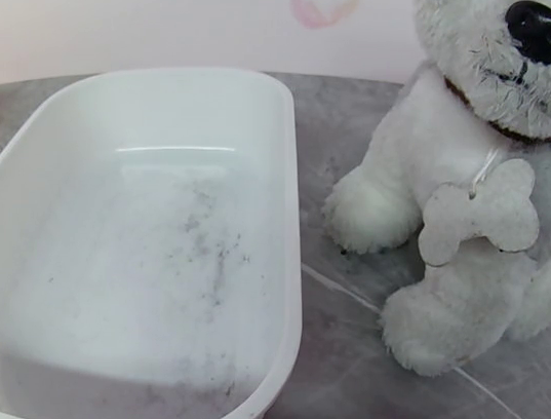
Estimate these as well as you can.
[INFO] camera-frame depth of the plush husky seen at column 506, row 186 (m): 0.14
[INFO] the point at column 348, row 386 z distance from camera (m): 0.18
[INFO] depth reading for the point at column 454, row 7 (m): 0.13
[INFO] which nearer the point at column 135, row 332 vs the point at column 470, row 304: point at column 470, row 304
